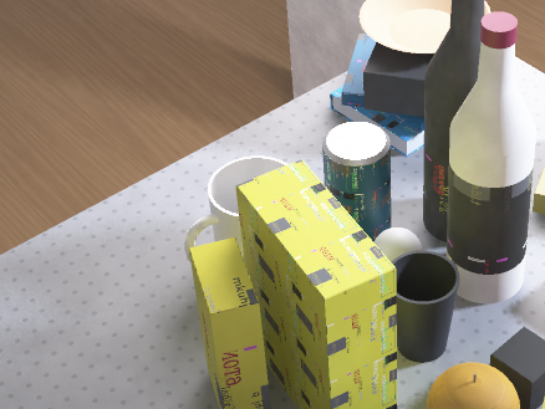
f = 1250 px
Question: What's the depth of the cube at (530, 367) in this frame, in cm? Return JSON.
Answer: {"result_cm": 107.9}

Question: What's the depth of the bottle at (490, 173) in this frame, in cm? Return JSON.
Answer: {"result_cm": 108.7}

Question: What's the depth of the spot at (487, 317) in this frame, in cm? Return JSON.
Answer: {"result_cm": 118.6}

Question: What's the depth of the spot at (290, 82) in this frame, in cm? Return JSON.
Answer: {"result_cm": 295.3}

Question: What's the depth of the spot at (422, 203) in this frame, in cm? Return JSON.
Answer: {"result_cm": 131.0}

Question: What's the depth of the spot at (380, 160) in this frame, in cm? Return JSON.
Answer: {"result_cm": 118.8}

